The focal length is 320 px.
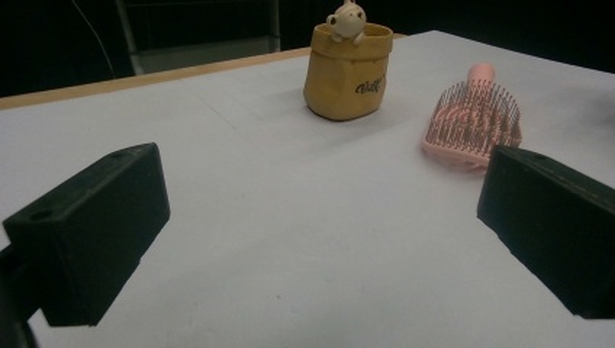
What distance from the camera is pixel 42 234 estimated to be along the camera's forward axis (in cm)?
5.1

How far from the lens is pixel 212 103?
33.8cm

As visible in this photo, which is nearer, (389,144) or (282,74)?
(389,144)

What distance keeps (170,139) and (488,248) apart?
25.5 centimetres

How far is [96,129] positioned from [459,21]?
0.859 m

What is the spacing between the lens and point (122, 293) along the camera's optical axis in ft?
0.509

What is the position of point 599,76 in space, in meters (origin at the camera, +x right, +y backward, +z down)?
(0.431, -0.462, -0.145)

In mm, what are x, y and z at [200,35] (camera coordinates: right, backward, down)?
(-554, -1624, -720)

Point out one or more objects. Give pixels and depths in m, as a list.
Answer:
- hairbrush (473, 119): 0.266 m
- pouch (345, 70): 0.284 m

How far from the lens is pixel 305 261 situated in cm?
17.5

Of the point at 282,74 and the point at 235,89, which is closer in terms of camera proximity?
the point at 235,89

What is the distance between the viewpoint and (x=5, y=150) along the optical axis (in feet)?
0.828

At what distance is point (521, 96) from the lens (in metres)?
0.386

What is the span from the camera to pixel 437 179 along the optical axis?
9.48 inches

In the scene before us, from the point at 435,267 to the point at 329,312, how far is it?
0.218 ft

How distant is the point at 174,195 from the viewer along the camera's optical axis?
0.217 metres

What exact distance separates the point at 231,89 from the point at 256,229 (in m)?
0.232

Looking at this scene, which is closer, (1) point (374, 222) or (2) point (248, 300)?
(2) point (248, 300)
